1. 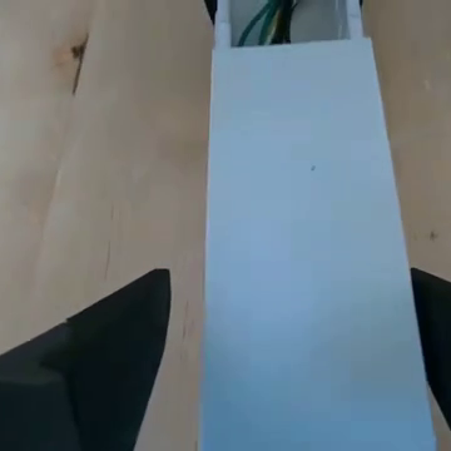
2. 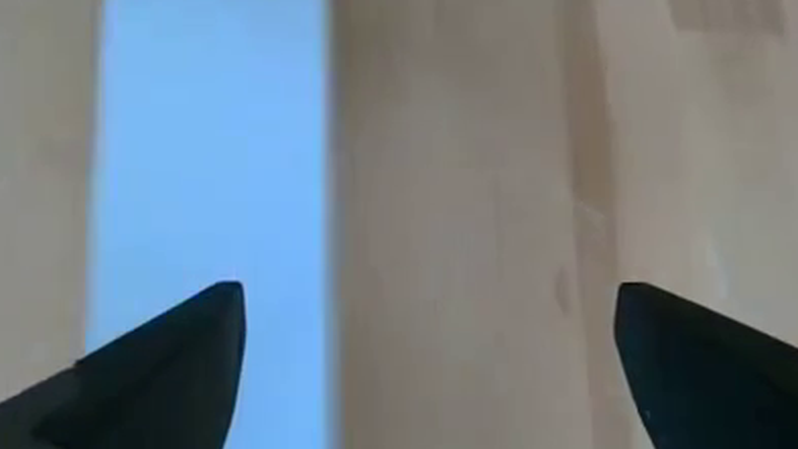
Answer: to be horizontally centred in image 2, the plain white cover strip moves right.
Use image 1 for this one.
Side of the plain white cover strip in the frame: right.
